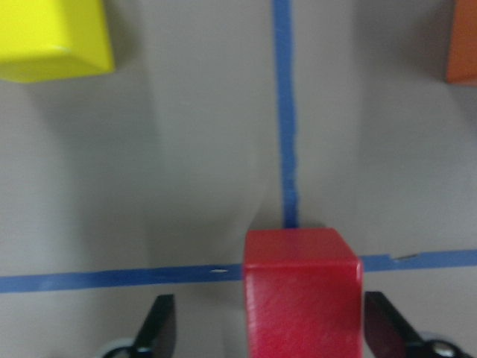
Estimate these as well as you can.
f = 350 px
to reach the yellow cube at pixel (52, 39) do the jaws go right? no
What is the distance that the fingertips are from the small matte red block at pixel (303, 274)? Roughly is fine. I estimate 3 cm.
